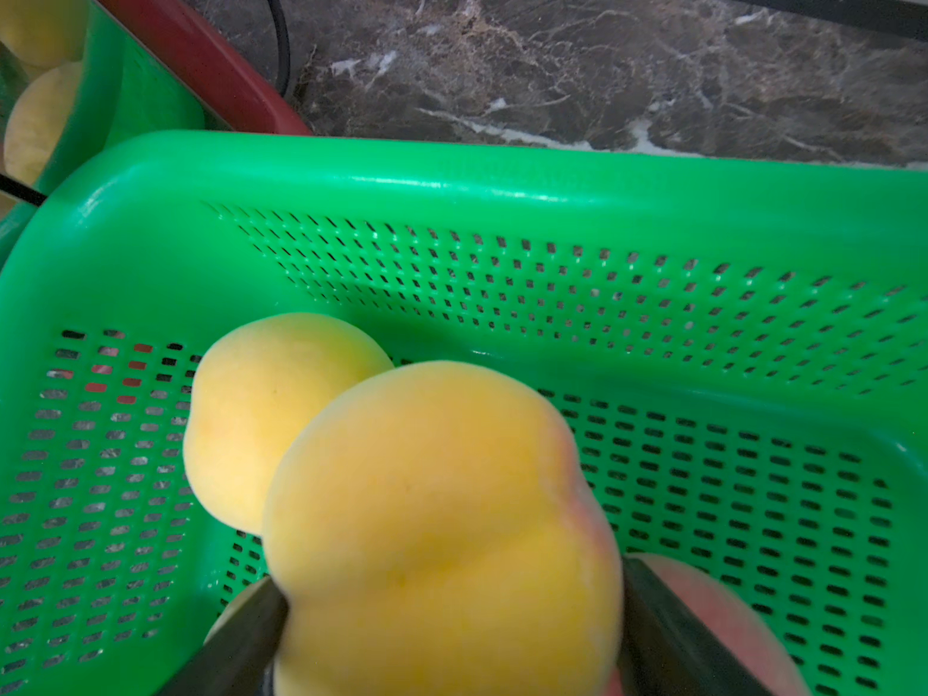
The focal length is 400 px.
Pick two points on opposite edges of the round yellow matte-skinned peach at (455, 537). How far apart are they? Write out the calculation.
Real span: about 6.5 cm
Endpoints: (264, 537), (612, 537)
Span in pixels = 612 - 264 = 348 px
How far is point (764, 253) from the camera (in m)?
0.094
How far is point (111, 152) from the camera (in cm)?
14.1
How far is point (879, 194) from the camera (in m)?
0.083
